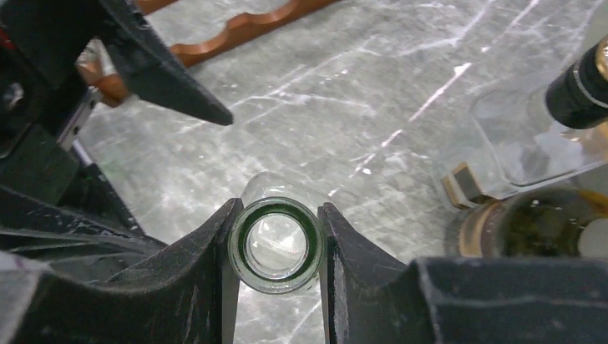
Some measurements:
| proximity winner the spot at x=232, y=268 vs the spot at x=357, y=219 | The spot at x=232, y=268. |
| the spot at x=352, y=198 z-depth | 41.9 cm. |
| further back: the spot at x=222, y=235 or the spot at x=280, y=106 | The spot at x=280, y=106. |
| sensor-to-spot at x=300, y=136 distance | 44.4 cm. |
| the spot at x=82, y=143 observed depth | 49.9 cm. |
